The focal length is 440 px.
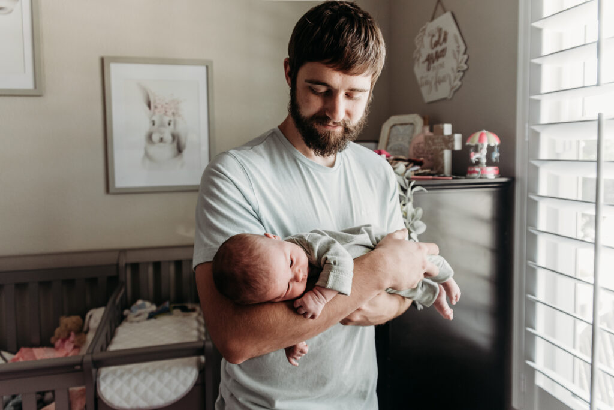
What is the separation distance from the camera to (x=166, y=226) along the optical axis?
2.71 metres

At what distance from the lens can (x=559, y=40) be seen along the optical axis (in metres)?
1.60

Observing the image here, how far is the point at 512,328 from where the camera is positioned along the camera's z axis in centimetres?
178

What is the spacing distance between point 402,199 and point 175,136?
5.27 ft

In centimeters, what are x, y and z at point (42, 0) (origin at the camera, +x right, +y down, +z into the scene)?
(-146, -113, 243)

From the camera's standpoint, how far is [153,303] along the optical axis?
2705 millimetres

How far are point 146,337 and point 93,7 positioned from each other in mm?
1857

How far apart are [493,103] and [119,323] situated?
2222 mm

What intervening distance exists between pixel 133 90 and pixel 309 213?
1.94 m

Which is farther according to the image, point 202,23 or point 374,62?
point 202,23

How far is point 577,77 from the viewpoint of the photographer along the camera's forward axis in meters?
1.56

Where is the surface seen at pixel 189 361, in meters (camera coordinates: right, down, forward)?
(-0.52, 0.69, 1.94)

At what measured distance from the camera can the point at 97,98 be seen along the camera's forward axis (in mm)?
2545

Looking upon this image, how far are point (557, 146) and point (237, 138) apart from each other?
5.86 ft

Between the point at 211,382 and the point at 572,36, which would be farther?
the point at 211,382

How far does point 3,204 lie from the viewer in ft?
8.05

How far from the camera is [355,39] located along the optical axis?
38.6 inches

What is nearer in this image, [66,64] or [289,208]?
[289,208]

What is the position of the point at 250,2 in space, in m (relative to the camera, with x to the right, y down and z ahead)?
(-0.34, -1.24, 2.71)

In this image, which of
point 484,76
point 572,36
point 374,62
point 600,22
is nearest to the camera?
point 374,62

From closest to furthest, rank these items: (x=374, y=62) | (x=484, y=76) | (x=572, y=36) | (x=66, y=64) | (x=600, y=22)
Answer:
(x=374, y=62)
(x=600, y=22)
(x=572, y=36)
(x=484, y=76)
(x=66, y=64)

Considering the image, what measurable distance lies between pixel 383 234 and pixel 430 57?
1.55 meters

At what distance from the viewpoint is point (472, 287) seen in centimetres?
172
